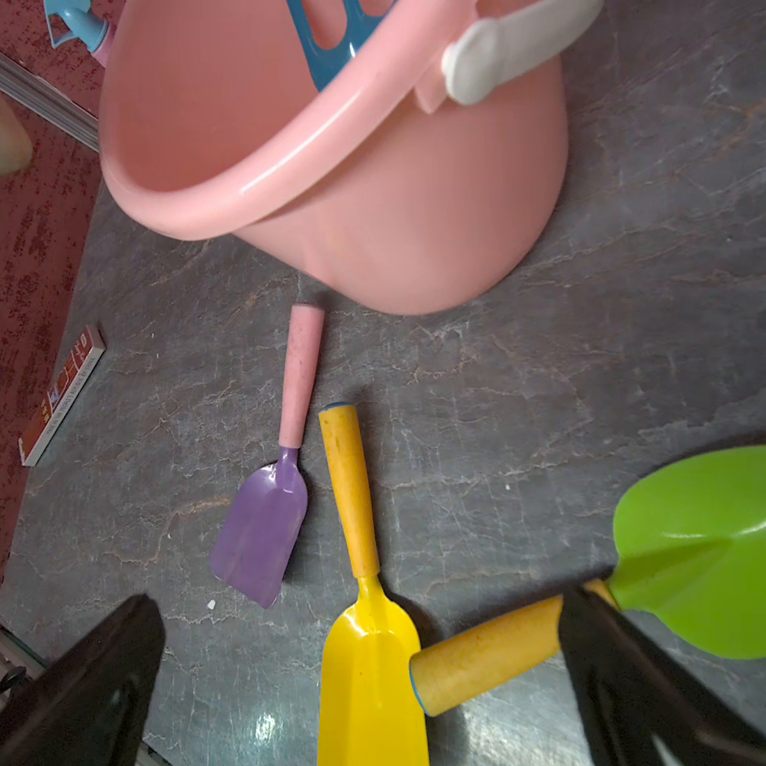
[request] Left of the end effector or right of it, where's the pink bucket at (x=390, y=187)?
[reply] right
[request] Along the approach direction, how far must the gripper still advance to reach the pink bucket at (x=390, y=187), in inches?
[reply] 4.5
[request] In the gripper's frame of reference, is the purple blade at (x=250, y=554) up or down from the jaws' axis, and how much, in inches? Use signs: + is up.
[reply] -6.5
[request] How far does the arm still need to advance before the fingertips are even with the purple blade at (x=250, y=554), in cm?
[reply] 16.7
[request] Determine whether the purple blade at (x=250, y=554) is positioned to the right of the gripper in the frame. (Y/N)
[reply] N.
